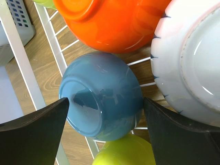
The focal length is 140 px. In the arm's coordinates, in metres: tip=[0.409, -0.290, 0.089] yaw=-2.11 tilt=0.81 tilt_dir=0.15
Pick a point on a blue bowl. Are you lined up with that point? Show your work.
Blue bowl: pixel (101, 98)
Where the gripper would land if lowered vertically: (105, 101)
Offset right in the image ≈ 0.010 m (as if seen from straight overhead; perspective puts the point's pixel left of the landing spot)
Offset up in the image ≈ 0.012 m
Image right, in the arm's axes = (cos(yaw), sin(yaw)) = (cos(-2.11), sin(-2.11)) = (-0.513, -0.858)
Image up, in the arm's axes = (-sin(yaw), cos(yaw)) = (0.858, -0.513)
Move = offset right × image right + offset up × image up = 0.010 × (-0.513, -0.858) + 0.012 × (0.858, -0.513) = (0.005, -0.015) m
New position = tip + move = (0.409, -0.290) + (0.005, -0.015) = (0.414, -0.305) m
Distance to move = √(0.005² + (-0.015)²) = 0.016 m
Lined up (within 0.02 m)? 0.016 < 0.02, so yes
